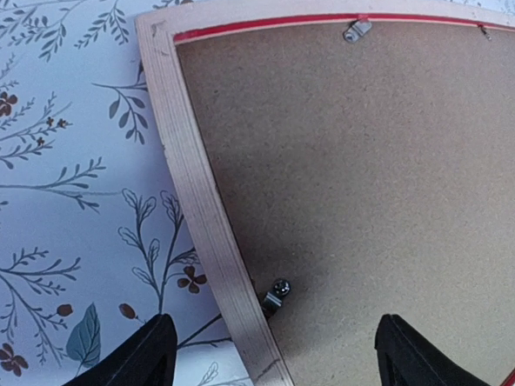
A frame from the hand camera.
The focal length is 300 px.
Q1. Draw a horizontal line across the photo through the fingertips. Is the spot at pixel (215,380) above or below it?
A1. below

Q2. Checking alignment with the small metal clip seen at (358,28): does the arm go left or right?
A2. right

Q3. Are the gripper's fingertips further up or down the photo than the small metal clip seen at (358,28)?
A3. down

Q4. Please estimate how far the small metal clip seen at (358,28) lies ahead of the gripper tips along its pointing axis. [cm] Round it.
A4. 11

